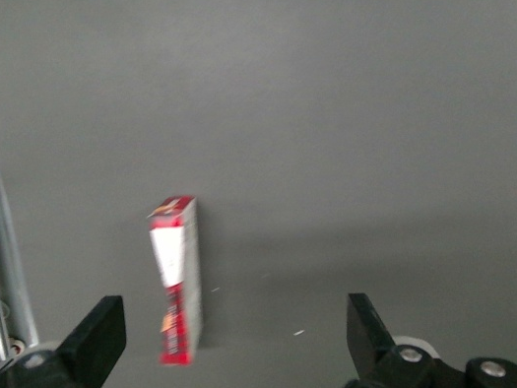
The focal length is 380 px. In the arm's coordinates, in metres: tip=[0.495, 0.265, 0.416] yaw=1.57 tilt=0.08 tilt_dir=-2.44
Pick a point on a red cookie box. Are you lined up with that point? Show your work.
Red cookie box: pixel (177, 279)
Where the gripper would land: (264, 180)
Gap right in the picture ≈ -0.111 m
Gap up in the picture ≈ -0.116 m
Picture right, in the arm's axes = (cos(yaw), sin(yaw)) = (cos(1.57), sin(1.57)) = (0.001, 1.000)
Picture up, in the arm's axes = (-sin(yaw), cos(yaw)) = (-1.000, 0.001)
Move = gap right · picture right + gap up · picture up = -0.111 · (0.001, 1.000) + (-0.116) · (-1.000, 0.001) = (0.116, -0.111) m
New position = tip + move = (0.495, 0.265) + (0.116, -0.111) = (0.611, 0.154) m
Distance to move = √(0.116² + (-0.111)²) = 0.161 m
Lined up (within 0.02 m)? 0.161 ≥ 0.02, so no
